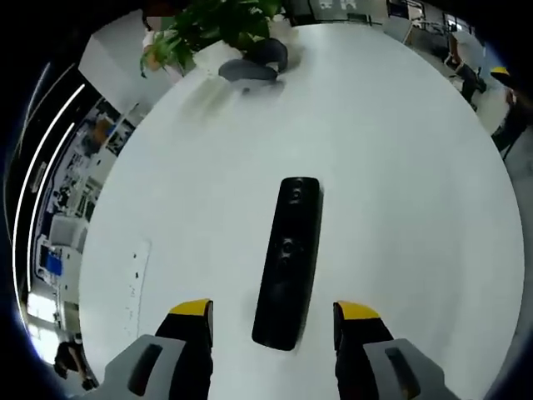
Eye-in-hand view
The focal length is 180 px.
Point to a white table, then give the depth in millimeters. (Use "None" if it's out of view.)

[400, 192], 138 millimeters

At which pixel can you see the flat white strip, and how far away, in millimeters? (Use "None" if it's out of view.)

[133, 280], 200 millimeters

